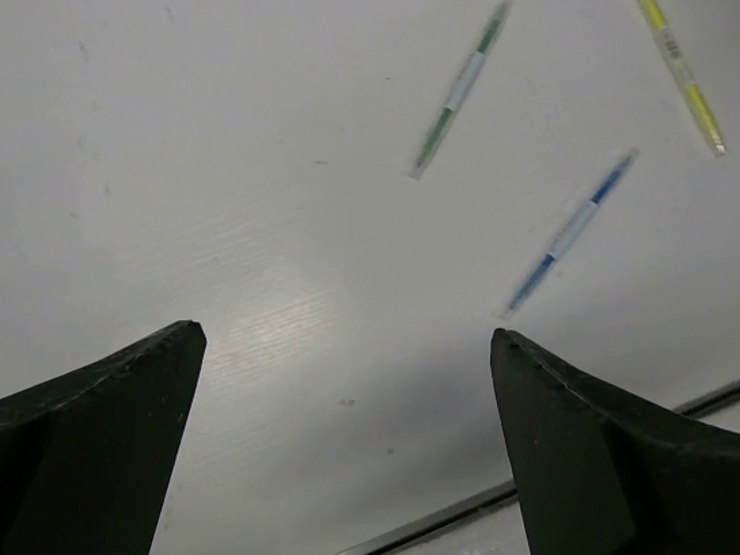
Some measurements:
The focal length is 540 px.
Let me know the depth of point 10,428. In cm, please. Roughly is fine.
7 cm or so.
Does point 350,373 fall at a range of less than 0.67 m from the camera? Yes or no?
Yes.
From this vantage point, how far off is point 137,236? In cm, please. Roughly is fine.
I'd estimate 35 cm.
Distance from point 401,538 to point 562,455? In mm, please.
Around 266 mm.
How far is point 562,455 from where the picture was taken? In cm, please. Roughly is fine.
Roughly 10 cm.
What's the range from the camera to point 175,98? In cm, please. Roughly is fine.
About 36 cm from the camera.
